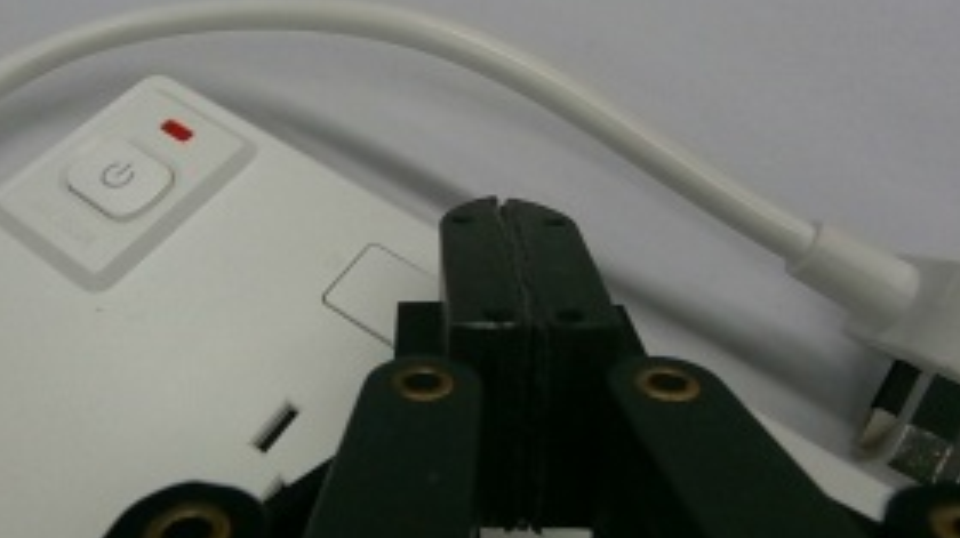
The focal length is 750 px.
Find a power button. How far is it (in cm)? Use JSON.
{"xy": [118, 176], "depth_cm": 12.9}
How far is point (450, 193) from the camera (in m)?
0.161
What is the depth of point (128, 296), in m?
0.117
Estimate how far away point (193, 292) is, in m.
0.117
